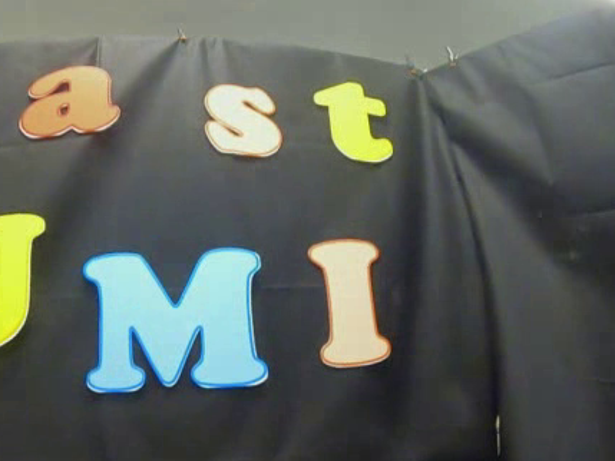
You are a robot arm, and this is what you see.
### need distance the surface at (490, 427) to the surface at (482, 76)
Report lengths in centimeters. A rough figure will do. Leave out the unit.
108

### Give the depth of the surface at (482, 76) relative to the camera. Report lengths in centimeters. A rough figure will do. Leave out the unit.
127

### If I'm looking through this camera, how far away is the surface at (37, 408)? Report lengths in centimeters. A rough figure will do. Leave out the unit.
71

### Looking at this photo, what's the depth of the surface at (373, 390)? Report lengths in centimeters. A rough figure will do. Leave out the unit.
98

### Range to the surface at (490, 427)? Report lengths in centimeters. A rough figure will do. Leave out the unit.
95

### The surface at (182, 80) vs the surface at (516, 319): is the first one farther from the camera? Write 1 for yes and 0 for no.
1

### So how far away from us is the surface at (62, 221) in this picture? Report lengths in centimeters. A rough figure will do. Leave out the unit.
88

